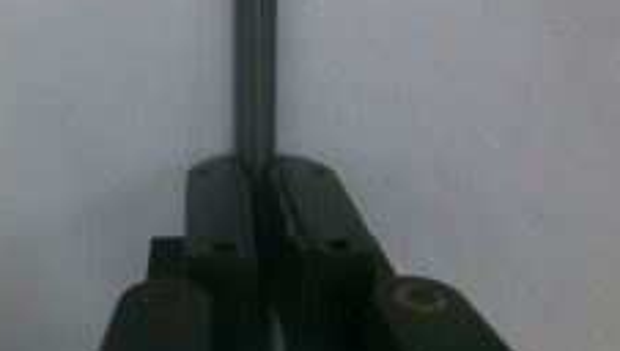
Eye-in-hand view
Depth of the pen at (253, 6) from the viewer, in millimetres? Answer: Around 100 mm.
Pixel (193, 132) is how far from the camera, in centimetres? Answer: The depth is 11 cm.
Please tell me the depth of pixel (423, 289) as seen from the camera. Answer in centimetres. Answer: I'd estimate 7 cm.
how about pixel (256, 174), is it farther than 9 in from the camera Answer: No
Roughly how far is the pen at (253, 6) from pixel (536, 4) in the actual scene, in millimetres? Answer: roughly 51 mm
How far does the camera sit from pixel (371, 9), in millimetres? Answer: Approximately 110 mm.
